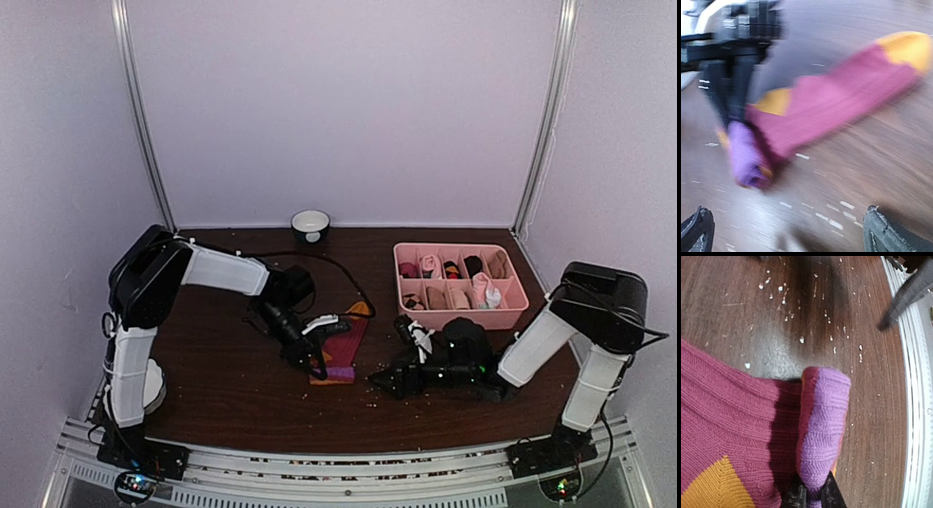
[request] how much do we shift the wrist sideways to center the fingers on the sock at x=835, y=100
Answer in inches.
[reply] That's 1.7 inches to the right.
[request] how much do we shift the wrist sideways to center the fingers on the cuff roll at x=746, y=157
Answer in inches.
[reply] That's 1.2 inches to the left.
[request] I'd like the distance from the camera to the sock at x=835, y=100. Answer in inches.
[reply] That's 6.0 inches.
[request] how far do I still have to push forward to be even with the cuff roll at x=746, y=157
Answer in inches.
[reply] 1.9 inches in the pointing direction.
